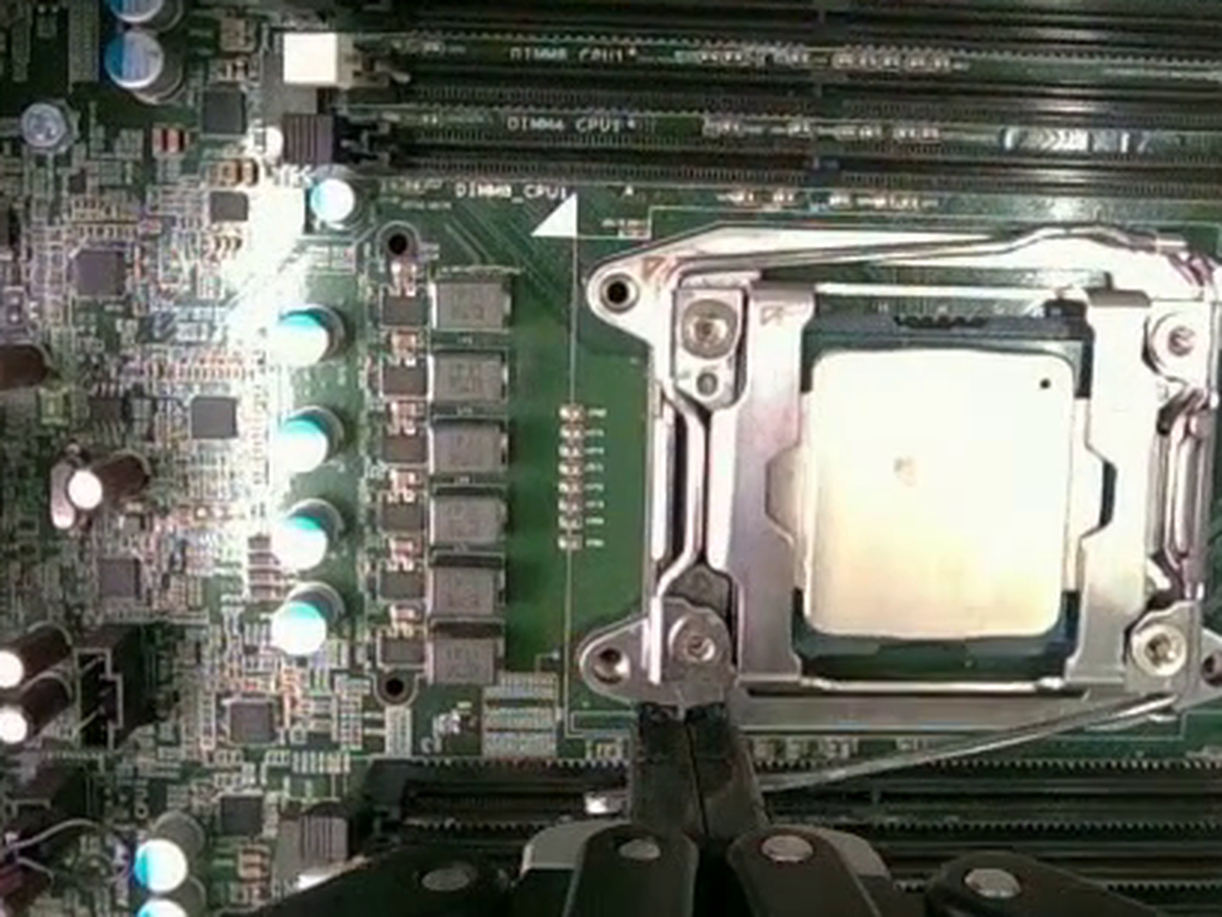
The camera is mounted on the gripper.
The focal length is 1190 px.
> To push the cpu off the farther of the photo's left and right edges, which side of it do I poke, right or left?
right
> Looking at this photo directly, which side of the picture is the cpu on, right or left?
right
